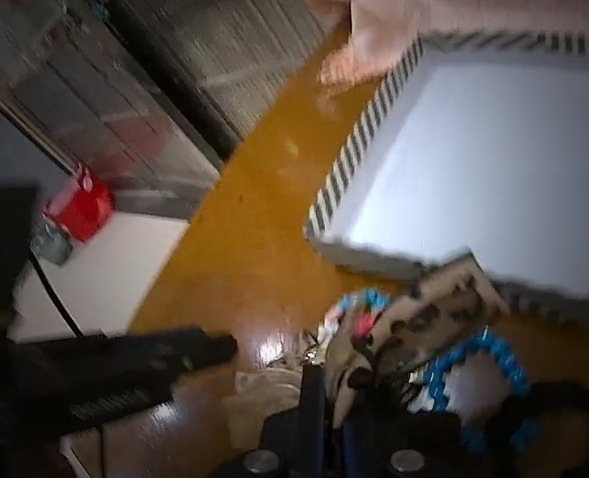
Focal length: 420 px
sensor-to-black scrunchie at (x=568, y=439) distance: 0.148 metres
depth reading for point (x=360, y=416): 0.098 metres
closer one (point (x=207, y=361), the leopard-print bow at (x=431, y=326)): the leopard-print bow at (x=431, y=326)
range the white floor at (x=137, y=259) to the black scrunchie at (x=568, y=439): 2.076 metres
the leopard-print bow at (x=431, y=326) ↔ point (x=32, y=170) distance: 3.061 metres
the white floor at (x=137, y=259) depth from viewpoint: 2.008 metres
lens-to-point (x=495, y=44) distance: 0.295 metres
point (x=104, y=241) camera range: 2.340 metres
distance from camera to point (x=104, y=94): 1.514 metres
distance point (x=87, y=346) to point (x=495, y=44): 0.373 metres
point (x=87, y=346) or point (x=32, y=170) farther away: point (x=32, y=170)
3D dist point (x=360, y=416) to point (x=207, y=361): 0.133 metres
